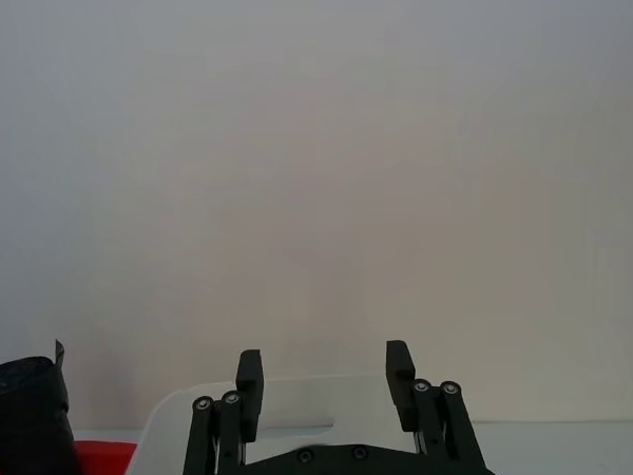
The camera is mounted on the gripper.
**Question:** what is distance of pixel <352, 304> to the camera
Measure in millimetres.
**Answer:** 388

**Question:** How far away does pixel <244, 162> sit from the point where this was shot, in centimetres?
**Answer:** 33.9

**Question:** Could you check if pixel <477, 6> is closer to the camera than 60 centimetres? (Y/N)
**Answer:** Y

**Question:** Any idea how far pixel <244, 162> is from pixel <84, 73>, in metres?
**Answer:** 0.138

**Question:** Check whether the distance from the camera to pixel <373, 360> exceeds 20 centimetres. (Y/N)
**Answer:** Y

